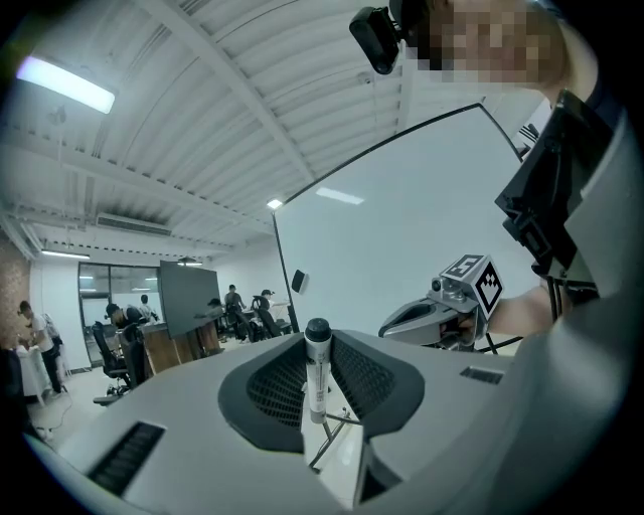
Q1. What distance separates pixel [284, 138] from the camera?
A: 9.4ft
B: 2.2ft
C: 4.5ft
A1. C

Q2. Find the distance between pixel [426, 284] and pixel [284, 138].
A: 5.9ft
B: 2.9ft
A2. A

Q3. i need the depth for pixel [255, 288]
A: 94.0ft
B: 25.7ft
C: 13.4ft
D: 49.1ft
A3. C

Q4. What distance is there between pixel [411, 156] and pixel [255, 288]?
A: 7.4ft
B: 14.6ft
C: 28.8ft
D: 3.7ft
A4. B

